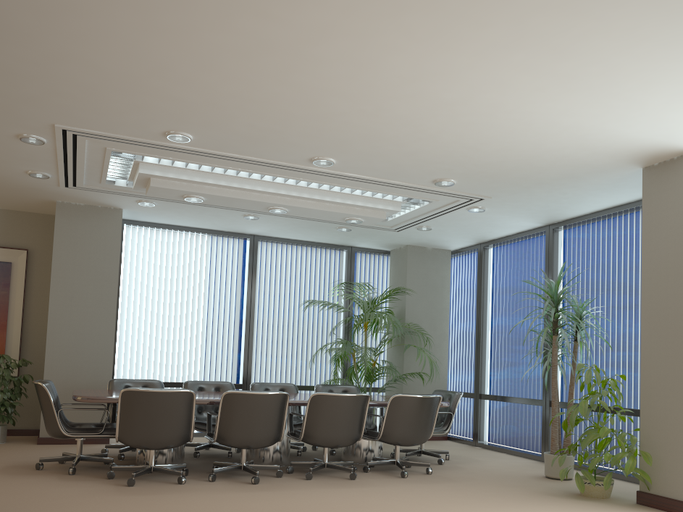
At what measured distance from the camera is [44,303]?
8.79 metres

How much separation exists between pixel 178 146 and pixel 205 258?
389 centimetres

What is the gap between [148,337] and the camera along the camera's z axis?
9128 millimetres

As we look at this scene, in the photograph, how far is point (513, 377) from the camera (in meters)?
8.81

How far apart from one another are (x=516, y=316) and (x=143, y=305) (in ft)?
17.4

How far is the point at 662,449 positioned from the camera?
5.32m

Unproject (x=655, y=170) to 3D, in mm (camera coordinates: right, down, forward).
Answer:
(2822, -761, 5819)

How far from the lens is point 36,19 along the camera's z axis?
3857mm

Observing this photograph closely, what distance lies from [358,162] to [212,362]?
4540mm

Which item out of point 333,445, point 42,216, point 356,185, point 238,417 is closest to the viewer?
point 238,417

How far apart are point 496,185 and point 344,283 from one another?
4144 mm

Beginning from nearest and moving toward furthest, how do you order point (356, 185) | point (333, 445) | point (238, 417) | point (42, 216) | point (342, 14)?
1. point (342, 14)
2. point (238, 417)
3. point (333, 445)
4. point (356, 185)
5. point (42, 216)

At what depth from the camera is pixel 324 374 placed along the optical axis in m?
10.0

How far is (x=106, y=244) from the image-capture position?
27.3ft

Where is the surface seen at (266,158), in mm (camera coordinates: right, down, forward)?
(-703, -913, 6159)

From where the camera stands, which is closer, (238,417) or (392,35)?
(392,35)

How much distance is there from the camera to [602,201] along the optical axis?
714cm

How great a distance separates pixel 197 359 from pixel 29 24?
610 centimetres

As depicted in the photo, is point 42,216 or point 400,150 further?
point 42,216

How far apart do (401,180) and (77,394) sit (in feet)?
12.5

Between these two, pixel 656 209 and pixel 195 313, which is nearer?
pixel 656 209

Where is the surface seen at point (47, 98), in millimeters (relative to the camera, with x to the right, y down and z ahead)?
(-2221, -1177, 4993)

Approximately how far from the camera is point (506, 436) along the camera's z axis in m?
8.79
